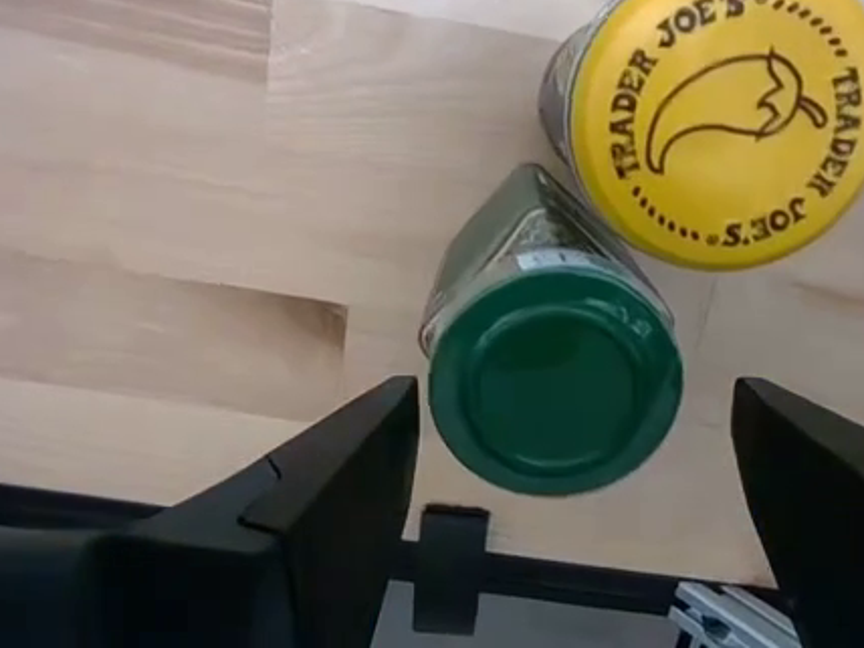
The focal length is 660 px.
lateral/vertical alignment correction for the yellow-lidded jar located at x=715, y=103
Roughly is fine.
Right by 2 centimeters and up by 5 centimeters
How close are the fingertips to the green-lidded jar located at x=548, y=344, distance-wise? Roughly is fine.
Approx. 1 centimeter
